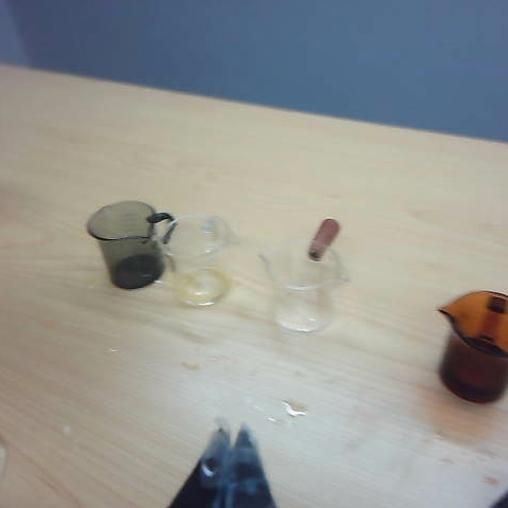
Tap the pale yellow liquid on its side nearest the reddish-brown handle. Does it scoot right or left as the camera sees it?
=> left
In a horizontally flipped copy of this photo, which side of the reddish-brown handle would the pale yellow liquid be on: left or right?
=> right
